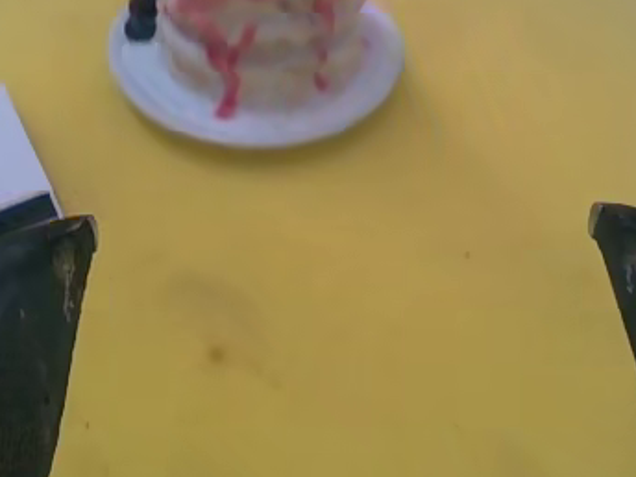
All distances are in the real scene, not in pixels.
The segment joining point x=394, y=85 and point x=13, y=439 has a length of 24 centimetres.
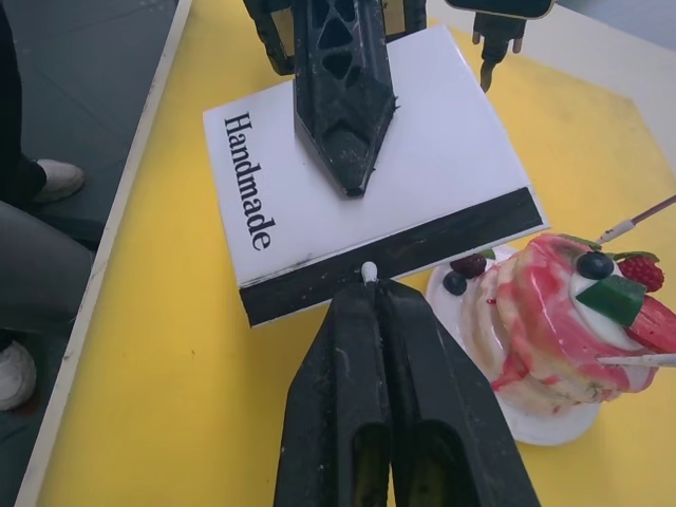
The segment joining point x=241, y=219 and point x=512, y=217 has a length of 8 centimetres.
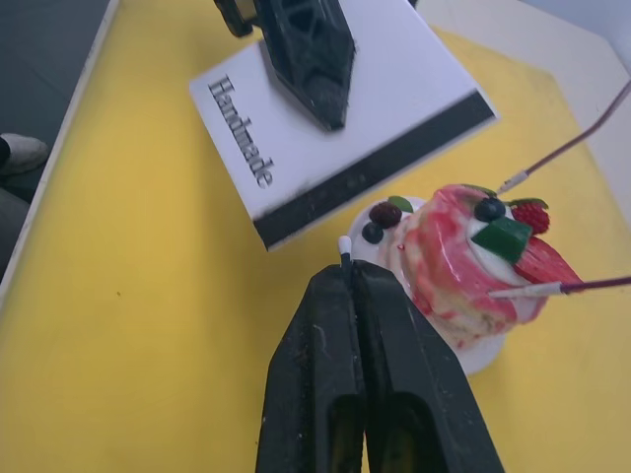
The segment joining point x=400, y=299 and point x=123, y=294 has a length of 16 centimetres.
